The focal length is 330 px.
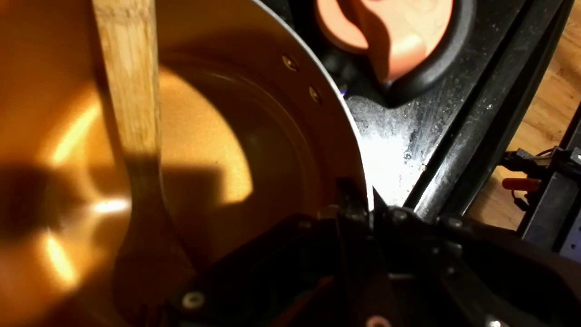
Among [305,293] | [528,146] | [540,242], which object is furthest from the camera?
[528,146]

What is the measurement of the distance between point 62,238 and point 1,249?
2.6 centimetres

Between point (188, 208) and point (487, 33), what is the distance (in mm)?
300

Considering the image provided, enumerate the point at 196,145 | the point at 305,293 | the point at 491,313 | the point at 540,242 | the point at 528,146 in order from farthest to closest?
1. the point at 528,146
2. the point at 540,242
3. the point at 196,145
4. the point at 305,293
5. the point at 491,313

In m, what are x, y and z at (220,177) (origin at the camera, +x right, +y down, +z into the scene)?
(-0.045, 0.008, 0.207)

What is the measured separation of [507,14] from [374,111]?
6.14 inches

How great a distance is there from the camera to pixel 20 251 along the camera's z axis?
17.7 cm

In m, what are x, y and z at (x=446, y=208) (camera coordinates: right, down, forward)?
(0.135, 0.039, 0.292)

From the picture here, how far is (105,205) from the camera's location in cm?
19.8

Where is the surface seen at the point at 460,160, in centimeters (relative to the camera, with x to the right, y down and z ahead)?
(14.7, -0.3, 29.3)

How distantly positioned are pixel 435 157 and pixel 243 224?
7.24 inches

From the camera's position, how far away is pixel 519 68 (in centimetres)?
29.8

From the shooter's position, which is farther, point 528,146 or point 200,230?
point 528,146

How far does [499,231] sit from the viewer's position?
0.381ft

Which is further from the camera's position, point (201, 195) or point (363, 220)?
point (201, 195)

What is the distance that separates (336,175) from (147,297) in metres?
0.130

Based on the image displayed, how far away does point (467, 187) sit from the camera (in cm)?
29.6

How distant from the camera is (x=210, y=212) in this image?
20.7cm

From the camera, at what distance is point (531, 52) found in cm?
29.9

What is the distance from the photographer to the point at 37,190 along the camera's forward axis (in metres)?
0.186

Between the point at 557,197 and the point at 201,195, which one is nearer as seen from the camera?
the point at 201,195

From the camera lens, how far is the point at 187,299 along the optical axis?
8.5 cm

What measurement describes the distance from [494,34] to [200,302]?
339 millimetres
